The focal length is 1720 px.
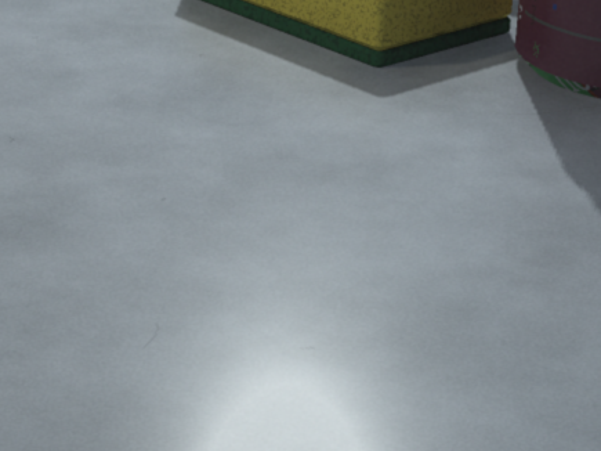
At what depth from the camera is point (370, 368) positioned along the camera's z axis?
0.406 m

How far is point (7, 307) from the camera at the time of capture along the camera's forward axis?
428 mm

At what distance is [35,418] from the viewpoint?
14.98 inches

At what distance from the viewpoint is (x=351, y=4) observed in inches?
23.74

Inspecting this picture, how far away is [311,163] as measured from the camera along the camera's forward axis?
52.1 centimetres

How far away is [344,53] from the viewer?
61.2 cm

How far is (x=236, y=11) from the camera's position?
0.652 m

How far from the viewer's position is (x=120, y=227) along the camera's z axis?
47.4 centimetres

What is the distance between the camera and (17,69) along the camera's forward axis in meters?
0.587
